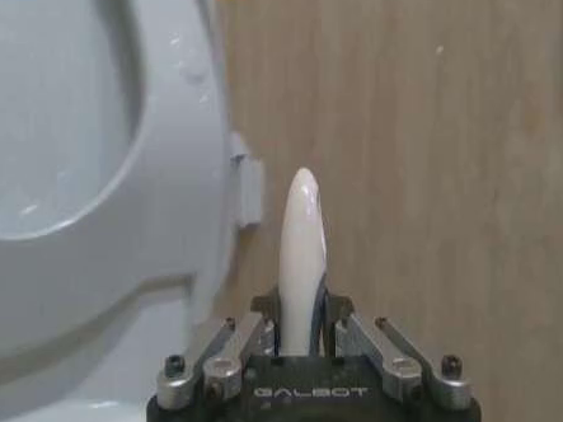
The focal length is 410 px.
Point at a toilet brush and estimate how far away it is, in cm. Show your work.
Pixel: (303, 243)
Edges: (280, 261), (327, 263)
Size in the image = sqrt((327 - 280)^2 + (263 - 261)^2) = 47 px
Physical size: about 2.2 cm
Depth = focal length * physical size / size in the image = 410 * 2.2 / 47 = 19.2 cm
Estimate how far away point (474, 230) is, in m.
0.524
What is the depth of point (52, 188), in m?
0.346
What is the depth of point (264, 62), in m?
0.789
